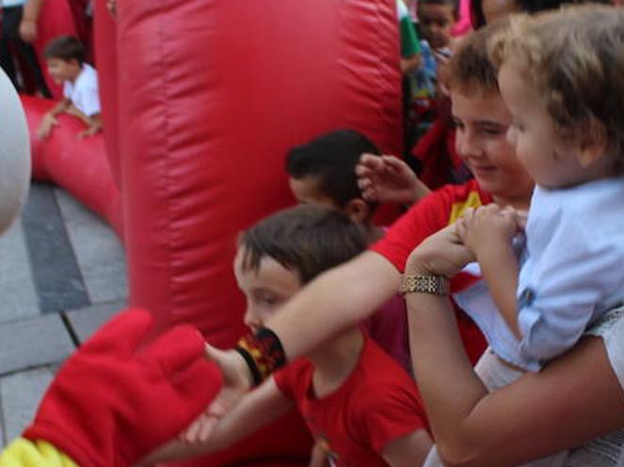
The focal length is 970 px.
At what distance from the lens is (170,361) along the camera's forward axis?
1.06 m

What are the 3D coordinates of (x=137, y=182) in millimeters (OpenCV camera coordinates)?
(-436, -127, 2440)

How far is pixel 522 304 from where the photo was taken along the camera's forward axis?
3.94 ft

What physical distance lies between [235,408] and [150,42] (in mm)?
932

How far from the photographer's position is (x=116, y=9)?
275cm

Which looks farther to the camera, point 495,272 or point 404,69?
point 404,69

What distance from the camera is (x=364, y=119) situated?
2419 millimetres

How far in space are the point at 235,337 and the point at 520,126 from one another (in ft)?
4.16

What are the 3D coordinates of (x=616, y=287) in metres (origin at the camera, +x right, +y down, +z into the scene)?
(0.37, 0.07, 1.20)

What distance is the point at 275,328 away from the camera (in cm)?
173

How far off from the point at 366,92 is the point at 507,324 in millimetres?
1211

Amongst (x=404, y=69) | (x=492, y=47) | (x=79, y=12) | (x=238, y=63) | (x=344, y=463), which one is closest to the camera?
(x=492, y=47)

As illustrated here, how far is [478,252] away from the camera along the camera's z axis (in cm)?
133

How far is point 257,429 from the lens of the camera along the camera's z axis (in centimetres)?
219

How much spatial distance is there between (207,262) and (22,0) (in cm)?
424

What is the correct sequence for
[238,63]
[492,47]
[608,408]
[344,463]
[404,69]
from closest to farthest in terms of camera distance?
1. [608,408]
2. [492,47]
3. [344,463]
4. [238,63]
5. [404,69]

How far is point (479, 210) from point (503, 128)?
0.89 feet

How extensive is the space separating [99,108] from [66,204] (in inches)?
22.3

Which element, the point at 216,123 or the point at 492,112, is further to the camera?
the point at 216,123

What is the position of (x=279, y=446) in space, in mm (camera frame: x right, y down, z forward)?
(-83, 541, 2447)

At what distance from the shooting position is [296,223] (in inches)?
77.2

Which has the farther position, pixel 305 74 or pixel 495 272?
pixel 305 74

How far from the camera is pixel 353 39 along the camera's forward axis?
7.85 ft
